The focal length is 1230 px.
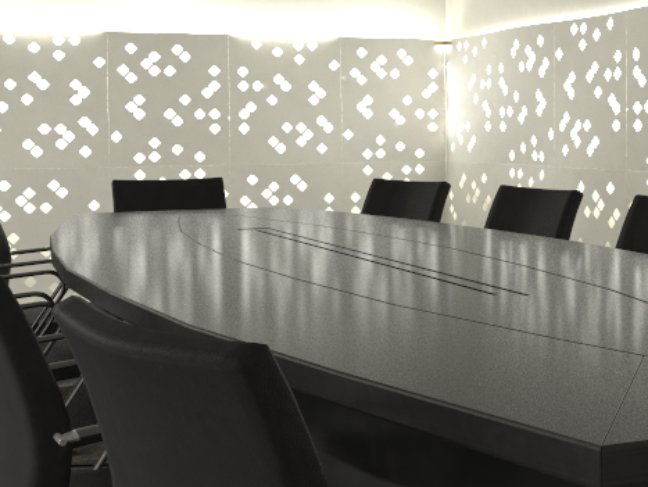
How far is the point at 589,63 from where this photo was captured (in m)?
5.18

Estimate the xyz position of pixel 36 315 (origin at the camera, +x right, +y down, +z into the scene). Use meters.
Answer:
(-0.85, 0.21, 3.79)

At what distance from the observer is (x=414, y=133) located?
258 inches

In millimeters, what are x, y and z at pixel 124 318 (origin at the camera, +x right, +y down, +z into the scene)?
(-335, 125, 2128)

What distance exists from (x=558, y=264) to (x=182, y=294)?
0.81m

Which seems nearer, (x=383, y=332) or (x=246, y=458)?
(x=246, y=458)

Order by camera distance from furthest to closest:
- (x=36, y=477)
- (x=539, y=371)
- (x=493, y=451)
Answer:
(x=36, y=477)
(x=539, y=371)
(x=493, y=451)

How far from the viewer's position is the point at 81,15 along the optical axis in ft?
19.9

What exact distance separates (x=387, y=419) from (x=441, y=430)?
3.9 inches

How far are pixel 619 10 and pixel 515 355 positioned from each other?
382 cm

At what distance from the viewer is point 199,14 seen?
20.5ft

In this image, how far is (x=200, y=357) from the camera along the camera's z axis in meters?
1.10

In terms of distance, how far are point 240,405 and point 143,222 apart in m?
2.77

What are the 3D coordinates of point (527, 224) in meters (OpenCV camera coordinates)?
(0.62, -0.06, 3.68)

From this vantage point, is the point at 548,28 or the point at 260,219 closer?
the point at 260,219

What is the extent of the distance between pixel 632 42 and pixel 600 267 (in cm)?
263

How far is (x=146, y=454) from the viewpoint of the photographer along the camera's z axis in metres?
1.26

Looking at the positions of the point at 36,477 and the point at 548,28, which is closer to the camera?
the point at 36,477

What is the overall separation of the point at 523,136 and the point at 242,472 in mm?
4814

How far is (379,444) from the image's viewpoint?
1942mm

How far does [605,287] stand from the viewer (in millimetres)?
2135

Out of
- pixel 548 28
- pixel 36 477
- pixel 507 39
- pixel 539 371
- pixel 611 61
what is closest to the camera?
pixel 539 371

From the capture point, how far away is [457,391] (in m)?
1.33
